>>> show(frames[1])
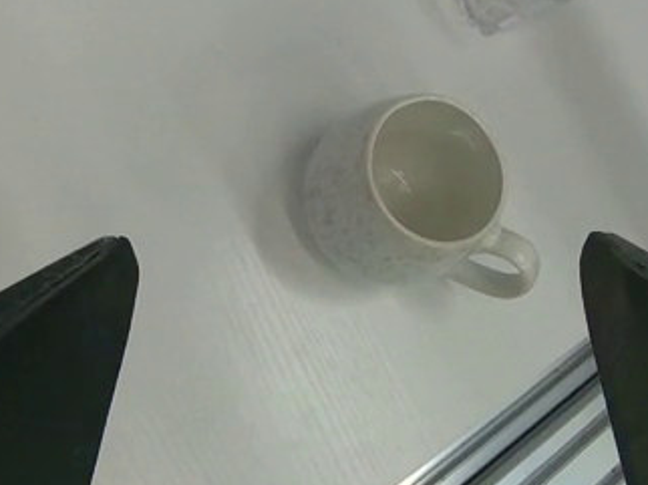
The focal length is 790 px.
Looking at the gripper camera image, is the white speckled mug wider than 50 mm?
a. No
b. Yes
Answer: b
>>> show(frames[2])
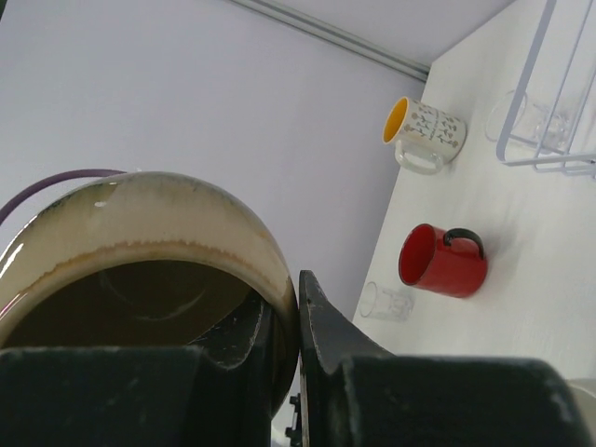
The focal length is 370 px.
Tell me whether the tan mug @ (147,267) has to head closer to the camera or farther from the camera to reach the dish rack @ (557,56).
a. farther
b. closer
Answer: a
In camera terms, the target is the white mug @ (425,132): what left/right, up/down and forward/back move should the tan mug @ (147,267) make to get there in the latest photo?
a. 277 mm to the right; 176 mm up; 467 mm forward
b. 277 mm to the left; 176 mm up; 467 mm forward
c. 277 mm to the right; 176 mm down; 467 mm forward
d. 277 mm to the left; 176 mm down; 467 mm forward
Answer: a
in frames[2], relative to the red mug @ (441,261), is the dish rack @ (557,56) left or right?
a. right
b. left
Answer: a
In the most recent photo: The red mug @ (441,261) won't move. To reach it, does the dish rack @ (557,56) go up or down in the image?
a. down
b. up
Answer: a
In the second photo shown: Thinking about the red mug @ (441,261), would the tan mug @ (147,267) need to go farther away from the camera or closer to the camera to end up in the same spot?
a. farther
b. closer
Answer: a
